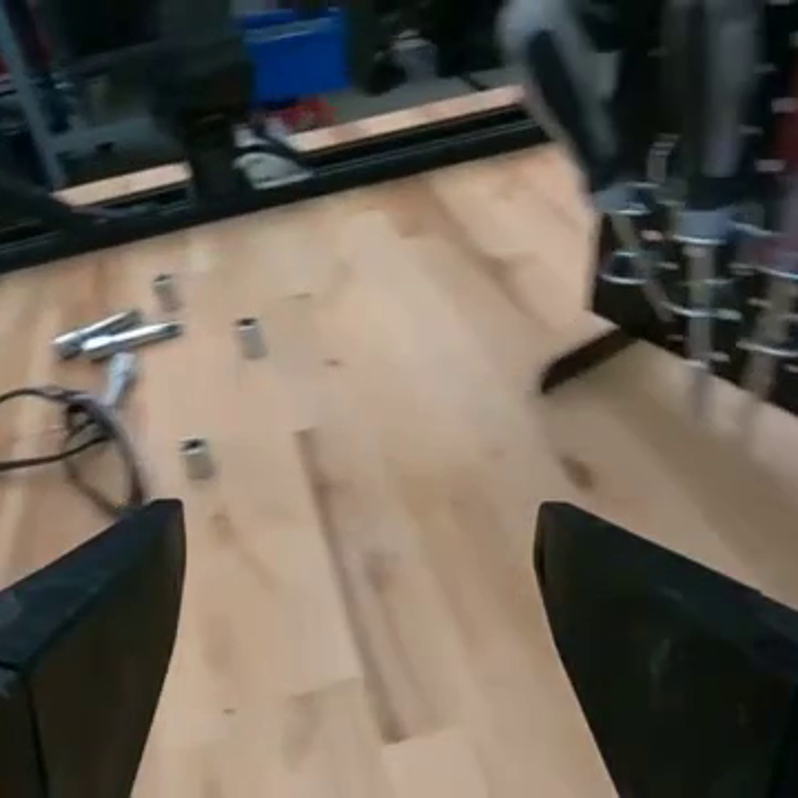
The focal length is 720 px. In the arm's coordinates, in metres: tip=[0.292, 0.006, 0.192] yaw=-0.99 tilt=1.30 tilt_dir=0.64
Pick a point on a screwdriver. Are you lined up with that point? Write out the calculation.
Screwdriver: at (546, 45)
Spot straight below the gripper: below the image
Gap right in the image ≈ 0.097 m
Gap up in the image ≈ 0.258 m
Image right, in the arm's axes = (cos(yaw), sin(yaw)) = (cos(-0.99), sin(-0.99)) = (0.549, -0.836)
Image up, in the arm's axes = (-sin(yaw), cos(yaw)) = (0.836, 0.549)
Move = gap right × image right + gap up × image up = 0.097 × (0.549, -0.836) + 0.258 × (0.836, 0.549) = (0.269, 0.061) m
New position = tip + move = (0.292, 0.006) + (0.269, 0.061) = (0.561, 0.067) m
Distance to move = √(0.269² + 0.061²) = 0.276 m
Lined up (within 0.02 m)? 0.276 ≥ 0.02, so no
